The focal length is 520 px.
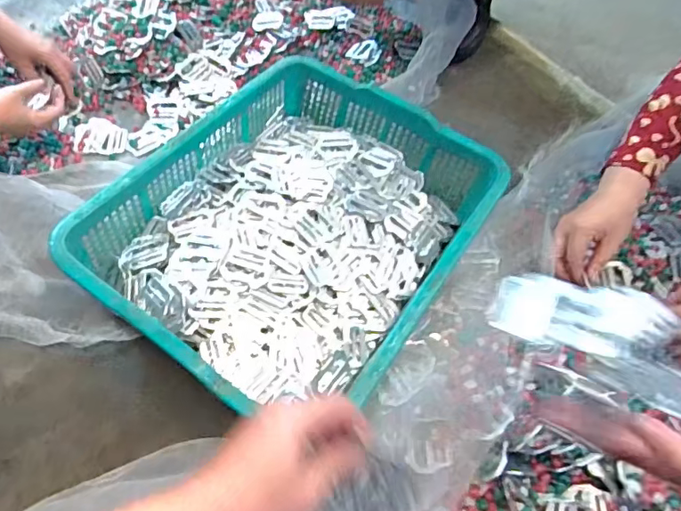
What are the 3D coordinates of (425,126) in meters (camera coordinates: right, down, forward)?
(0.119, -0.185, 0.759)

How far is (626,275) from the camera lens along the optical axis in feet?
2.520

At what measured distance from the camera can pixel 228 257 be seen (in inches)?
24.20

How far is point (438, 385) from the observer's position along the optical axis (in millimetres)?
599

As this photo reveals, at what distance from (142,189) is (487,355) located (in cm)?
45.7

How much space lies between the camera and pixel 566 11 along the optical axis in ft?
4.939

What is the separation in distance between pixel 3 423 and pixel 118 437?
125mm

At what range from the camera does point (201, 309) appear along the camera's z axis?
1.891 feet

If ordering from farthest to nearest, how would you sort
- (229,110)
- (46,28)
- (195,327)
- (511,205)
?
(46,28)
(511,205)
(229,110)
(195,327)

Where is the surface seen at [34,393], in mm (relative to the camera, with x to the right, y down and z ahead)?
(-344, 156, 562)

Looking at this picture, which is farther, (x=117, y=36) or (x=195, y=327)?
(x=117, y=36)

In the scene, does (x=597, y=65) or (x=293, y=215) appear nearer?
(x=293, y=215)

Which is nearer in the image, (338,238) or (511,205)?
(338,238)

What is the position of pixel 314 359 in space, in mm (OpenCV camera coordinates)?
(-30, 115, 586)

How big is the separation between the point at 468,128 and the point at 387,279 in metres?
0.429

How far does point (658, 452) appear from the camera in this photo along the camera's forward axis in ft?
1.034

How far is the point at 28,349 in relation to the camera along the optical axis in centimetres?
59.1

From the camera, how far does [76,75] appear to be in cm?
85.8

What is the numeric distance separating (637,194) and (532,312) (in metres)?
0.366

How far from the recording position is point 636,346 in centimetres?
39.7

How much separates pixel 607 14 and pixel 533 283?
1382mm

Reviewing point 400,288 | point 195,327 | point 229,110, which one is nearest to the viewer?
point 195,327

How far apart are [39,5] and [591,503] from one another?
121.8 centimetres
